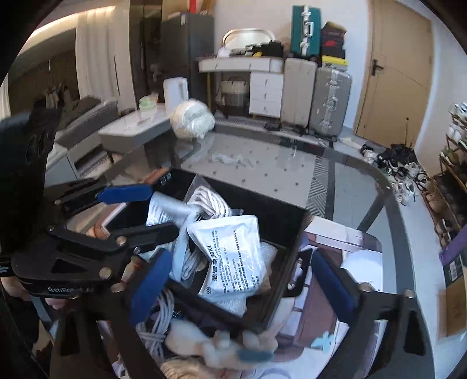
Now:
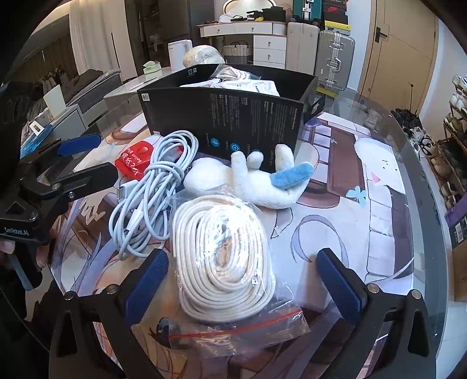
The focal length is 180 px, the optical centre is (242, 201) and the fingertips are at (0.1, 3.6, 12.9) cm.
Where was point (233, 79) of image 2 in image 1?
[210, 216]
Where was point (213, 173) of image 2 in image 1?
[186, 345]
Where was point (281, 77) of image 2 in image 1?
[268, 211]
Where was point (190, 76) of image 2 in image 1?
[164, 185]
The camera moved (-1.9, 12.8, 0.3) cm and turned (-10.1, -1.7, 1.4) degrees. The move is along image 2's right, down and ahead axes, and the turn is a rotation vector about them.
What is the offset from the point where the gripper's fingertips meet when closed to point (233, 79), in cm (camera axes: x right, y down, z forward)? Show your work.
In image 1: (210, 216)
Lens distortion: too large to triangulate
Estimated depth ≈ 17.9 cm
Right of the camera ≈ -1.0 cm
Down from the camera ≈ -14.7 cm
Offset = (right, down, depth) - fingertips = (-1.0, -14.7, 17.9) - (0.1, 3.6, 12.9) = (-1.1, -18.3, 5.0) cm
Between the fingers? no
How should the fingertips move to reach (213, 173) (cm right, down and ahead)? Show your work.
In image 1: (186, 345)
Lens distortion: too large to triangulate
Estimated depth ≈ 13.4 cm
Right of the camera = (x - centre x) * depth / focal length = (213 - 242) * 13.4 / 180 = -2.2 cm
Down from the camera = (y - centre y) * depth / focal length = (173 - 201) * 13.4 / 180 = -2.1 cm
Offset = (right, down, depth) - fingertips = (-2.2, -2.1, 13.4) - (0.1, 3.6, 12.9) = (-2.3, -5.7, 0.5) cm
Between the fingers? no
